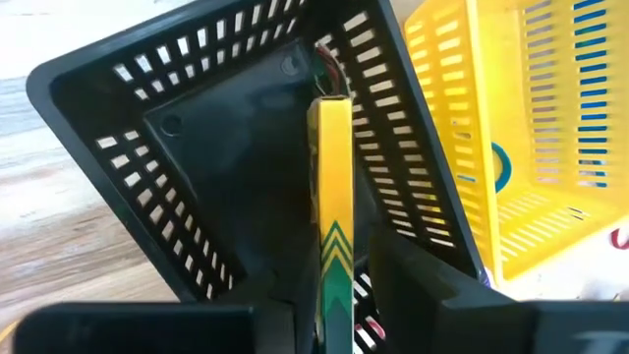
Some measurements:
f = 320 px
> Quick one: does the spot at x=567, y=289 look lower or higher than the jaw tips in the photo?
Lower
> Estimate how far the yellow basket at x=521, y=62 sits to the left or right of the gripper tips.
Right 12.5 cm
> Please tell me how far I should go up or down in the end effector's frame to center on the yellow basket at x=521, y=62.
Up 5.7 cm
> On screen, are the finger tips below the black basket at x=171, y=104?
Yes
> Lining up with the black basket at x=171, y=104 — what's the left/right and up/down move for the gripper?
Left 7.3 cm; up 3.9 cm
